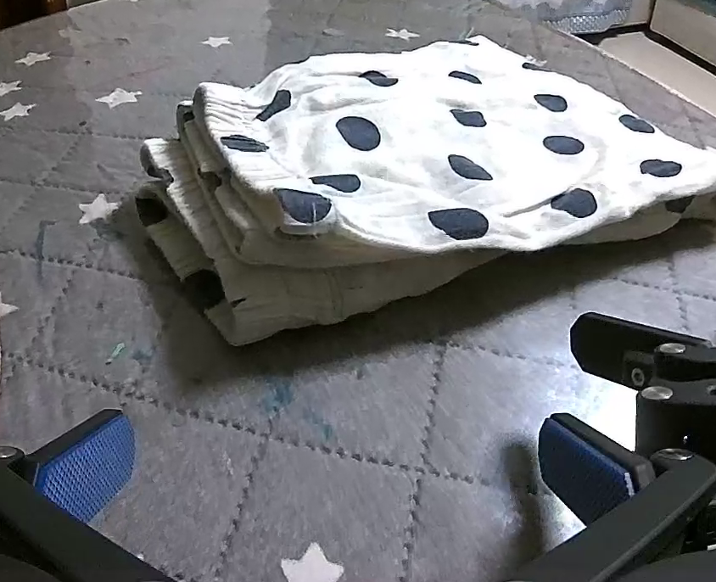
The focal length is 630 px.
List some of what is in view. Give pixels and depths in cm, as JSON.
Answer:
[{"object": "grey quilted table", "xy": [334, 415], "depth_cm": 20.7}]

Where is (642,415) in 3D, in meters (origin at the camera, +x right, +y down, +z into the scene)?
(0.061, 0.027, 0.124)

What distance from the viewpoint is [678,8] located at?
2.103 m

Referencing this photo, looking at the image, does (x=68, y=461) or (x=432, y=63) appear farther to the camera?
(x=432, y=63)

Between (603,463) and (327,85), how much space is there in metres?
0.228

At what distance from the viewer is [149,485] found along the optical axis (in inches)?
7.25

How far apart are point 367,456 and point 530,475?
0.173ft

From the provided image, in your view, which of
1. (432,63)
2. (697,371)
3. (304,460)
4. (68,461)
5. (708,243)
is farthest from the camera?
(432,63)

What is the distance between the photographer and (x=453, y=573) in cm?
16.8

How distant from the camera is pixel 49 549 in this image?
0.226ft

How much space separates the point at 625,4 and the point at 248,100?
7.896ft

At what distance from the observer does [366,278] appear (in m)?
0.222

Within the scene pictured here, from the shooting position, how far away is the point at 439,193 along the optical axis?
0.243 m

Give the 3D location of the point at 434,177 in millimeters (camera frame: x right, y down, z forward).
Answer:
(31, -45, 250)

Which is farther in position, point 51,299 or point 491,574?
point 51,299

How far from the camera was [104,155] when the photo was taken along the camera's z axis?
31.3cm

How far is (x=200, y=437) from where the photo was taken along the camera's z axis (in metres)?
0.198

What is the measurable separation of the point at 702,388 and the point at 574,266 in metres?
0.149
